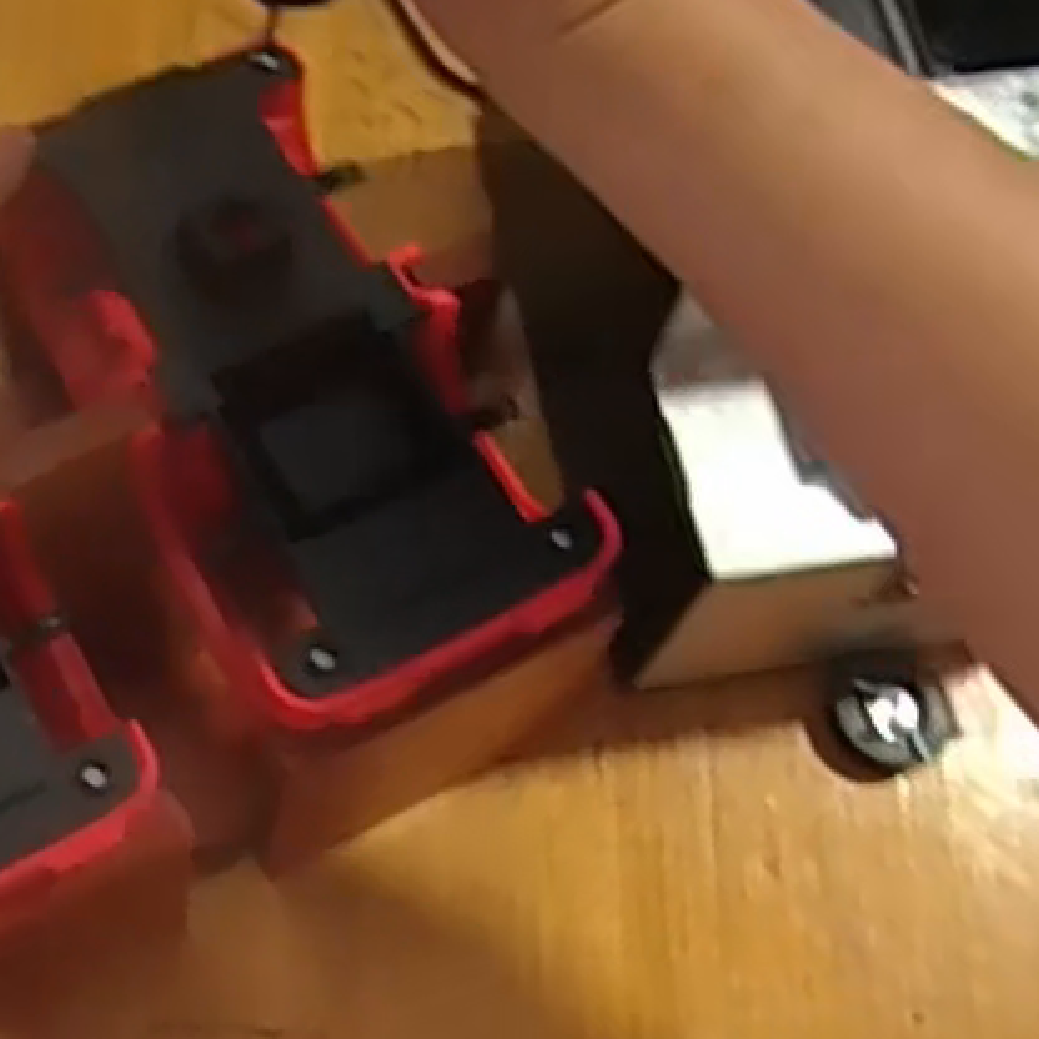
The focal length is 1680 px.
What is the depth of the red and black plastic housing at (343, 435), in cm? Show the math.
Opposite edges: (81, 102), (471, 670)
Real span ≈ 14.7 cm
Span in pixels = √((471 − 81)² + (670 − 102)²) = 689 px
Depth = focal length × real span / span in pixels = 1680 × 14.7 / 689 = 35.8 cm
